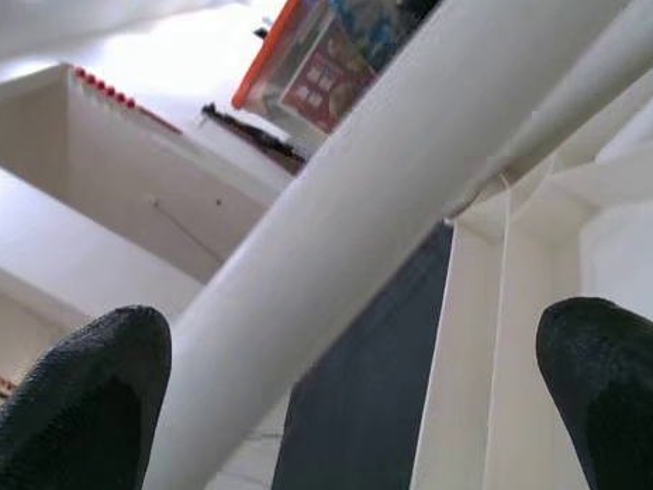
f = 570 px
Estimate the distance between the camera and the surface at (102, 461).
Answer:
7.1 cm
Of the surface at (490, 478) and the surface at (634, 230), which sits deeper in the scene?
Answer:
the surface at (634, 230)
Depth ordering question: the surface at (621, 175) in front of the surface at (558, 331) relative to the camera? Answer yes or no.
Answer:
no
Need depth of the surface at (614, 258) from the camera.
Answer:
26.5 cm
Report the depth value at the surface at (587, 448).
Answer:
8.4 cm
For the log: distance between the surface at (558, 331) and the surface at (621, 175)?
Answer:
20.8 cm
